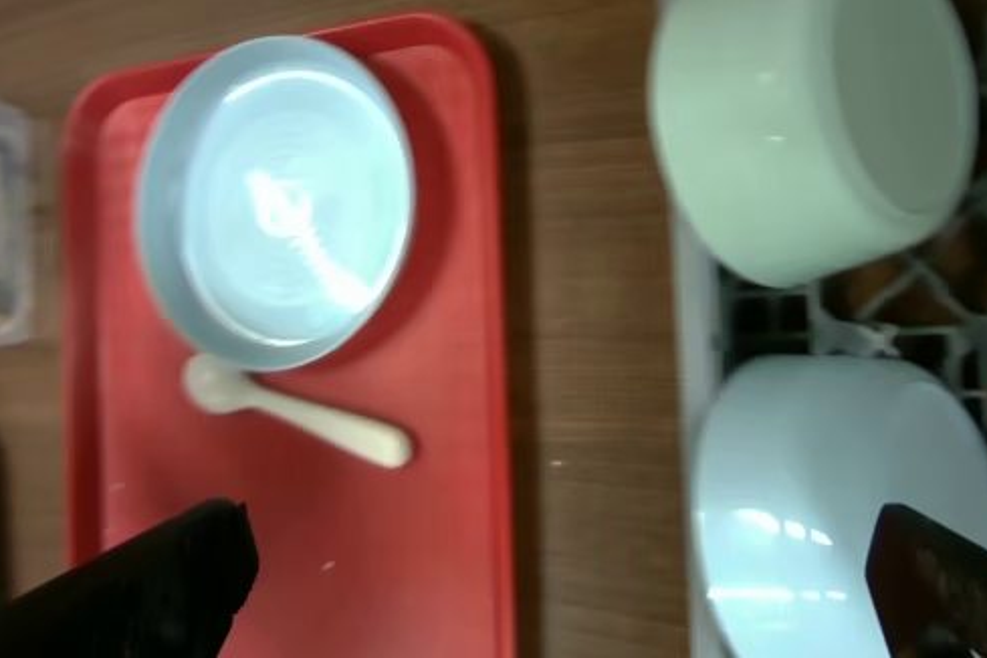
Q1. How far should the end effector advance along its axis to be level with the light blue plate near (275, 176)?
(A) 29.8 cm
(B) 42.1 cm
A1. A

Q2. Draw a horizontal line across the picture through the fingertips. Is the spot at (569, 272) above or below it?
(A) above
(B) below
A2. A

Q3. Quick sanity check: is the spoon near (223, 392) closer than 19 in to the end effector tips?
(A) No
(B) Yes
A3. B

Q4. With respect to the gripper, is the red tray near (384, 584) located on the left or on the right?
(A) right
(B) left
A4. B

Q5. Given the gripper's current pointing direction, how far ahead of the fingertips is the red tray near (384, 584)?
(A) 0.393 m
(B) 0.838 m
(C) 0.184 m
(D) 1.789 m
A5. C

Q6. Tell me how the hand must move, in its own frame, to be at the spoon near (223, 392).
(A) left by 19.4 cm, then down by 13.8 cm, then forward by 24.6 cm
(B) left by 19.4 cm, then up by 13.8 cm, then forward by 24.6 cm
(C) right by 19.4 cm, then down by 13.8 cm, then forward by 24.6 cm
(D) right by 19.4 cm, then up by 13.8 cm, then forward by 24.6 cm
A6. A

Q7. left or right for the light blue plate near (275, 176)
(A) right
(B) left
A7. B

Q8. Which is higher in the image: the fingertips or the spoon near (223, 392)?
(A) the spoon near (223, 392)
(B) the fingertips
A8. A

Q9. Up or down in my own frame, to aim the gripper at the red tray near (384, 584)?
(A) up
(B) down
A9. B

